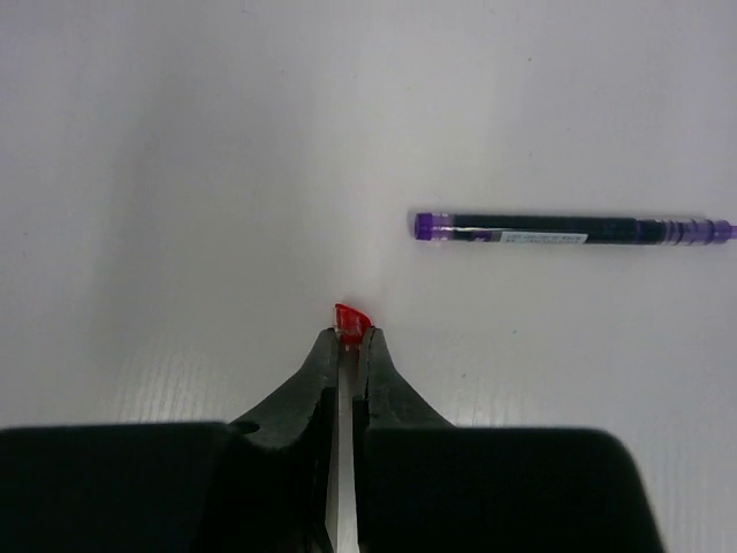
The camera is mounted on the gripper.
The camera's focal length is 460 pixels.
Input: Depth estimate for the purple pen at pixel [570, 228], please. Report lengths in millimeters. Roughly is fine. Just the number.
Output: 155
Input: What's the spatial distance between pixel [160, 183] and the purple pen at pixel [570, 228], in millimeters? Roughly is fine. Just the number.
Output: 140
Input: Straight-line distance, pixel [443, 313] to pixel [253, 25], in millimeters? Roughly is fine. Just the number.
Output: 122
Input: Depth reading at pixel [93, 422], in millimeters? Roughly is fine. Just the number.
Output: 144
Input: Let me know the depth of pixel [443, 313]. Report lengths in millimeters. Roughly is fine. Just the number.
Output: 156
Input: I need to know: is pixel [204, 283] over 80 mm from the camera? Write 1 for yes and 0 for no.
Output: 1
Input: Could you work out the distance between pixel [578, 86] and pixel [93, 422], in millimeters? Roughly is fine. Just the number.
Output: 205
